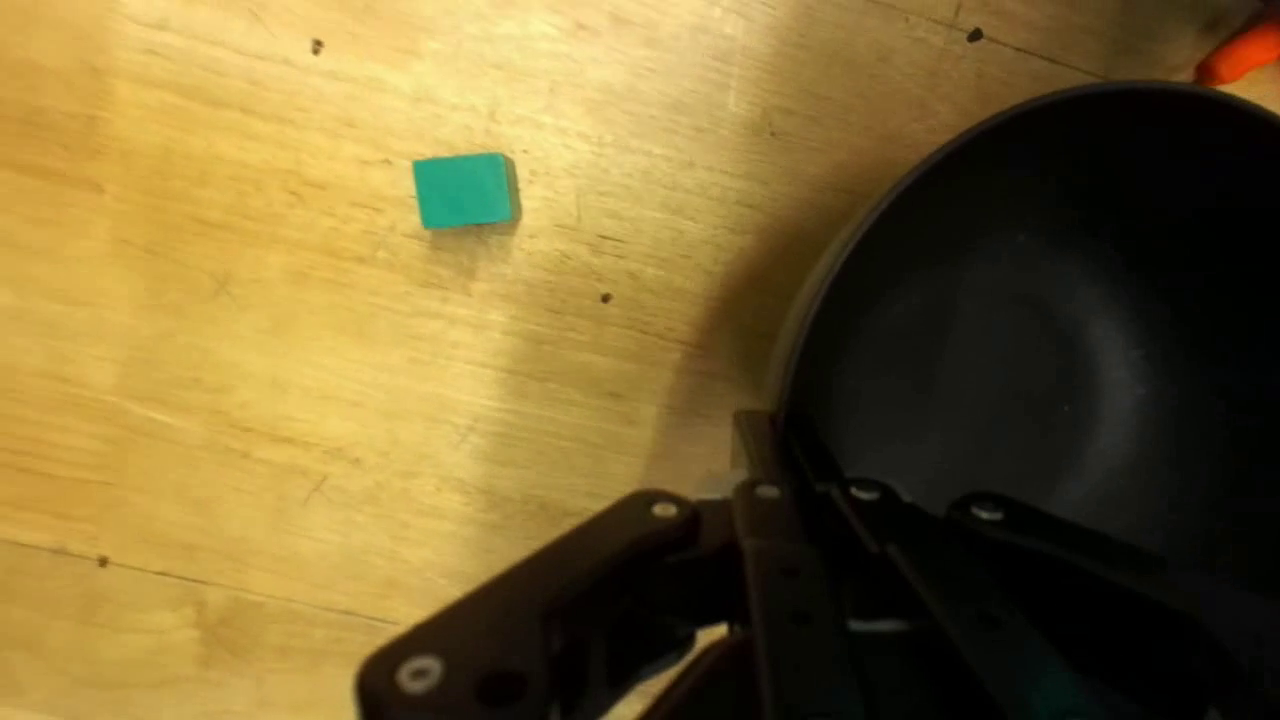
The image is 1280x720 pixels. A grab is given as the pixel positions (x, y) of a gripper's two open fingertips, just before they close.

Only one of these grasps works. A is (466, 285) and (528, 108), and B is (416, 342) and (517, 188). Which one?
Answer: A

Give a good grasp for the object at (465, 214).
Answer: [[463, 131], [484, 253]]

